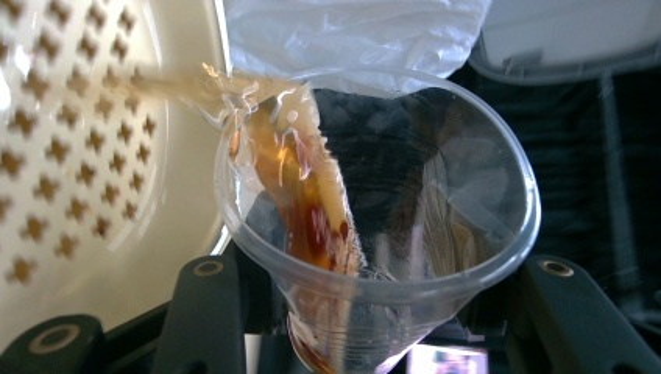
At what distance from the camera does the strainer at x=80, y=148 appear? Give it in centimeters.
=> 10.2 cm.
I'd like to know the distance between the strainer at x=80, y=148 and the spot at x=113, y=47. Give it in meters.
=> 0.036 m.
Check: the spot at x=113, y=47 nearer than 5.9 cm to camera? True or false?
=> False.
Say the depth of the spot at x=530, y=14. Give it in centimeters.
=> 29.7 cm.
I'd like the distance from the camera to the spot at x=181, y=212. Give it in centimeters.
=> 13.5 cm.
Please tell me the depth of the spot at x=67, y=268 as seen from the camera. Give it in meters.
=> 0.102 m.
